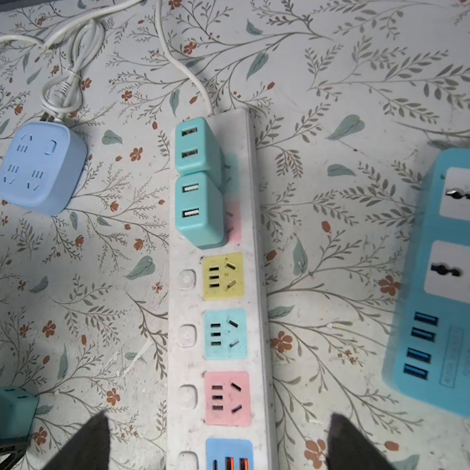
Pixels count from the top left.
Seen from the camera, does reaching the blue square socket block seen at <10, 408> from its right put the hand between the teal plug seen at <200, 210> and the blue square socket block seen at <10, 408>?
yes
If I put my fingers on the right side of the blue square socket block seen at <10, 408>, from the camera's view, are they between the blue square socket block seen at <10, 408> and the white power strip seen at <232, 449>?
yes
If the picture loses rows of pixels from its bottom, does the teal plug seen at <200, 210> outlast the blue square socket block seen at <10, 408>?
yes
